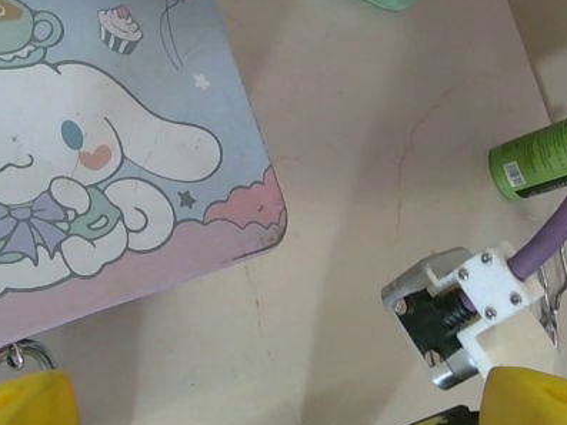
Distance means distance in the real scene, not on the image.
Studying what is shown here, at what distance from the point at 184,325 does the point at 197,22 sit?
0.12 m

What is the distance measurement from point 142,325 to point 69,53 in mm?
115

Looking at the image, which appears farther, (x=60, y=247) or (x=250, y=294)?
(x=250, y=294)

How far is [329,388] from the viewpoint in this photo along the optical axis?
0.924 ft

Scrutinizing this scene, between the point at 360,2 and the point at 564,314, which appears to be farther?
the point at 564,314

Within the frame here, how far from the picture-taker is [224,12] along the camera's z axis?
30.6cm

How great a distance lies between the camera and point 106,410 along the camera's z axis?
0.675ft

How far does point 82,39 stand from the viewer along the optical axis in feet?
0.51

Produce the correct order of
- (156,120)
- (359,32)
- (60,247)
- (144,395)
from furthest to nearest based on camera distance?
(359,32), (144,395), (156,120), (60,247)

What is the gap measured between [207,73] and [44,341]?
110 millimetres

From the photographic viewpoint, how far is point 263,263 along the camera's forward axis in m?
0.28

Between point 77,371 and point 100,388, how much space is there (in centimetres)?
1.1

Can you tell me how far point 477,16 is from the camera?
1.783ft

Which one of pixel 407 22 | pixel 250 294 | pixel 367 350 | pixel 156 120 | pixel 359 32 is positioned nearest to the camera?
pixel 156 120

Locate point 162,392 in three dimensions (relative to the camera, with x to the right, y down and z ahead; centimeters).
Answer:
(-4.8, 7.1, 22.2)

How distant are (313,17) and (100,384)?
25.9 cm

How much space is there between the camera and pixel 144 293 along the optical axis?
14.8 centimetres

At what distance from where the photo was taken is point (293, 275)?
0.29 m

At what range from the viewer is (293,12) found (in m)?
0.35

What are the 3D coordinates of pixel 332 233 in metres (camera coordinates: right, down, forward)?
(0.027, 0.011, 0.314)

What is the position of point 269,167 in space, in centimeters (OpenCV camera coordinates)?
(-0.5, -1.5, 19.0)

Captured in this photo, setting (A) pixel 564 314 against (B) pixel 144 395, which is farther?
(A) pixel 564 314

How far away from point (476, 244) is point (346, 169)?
0.14 m
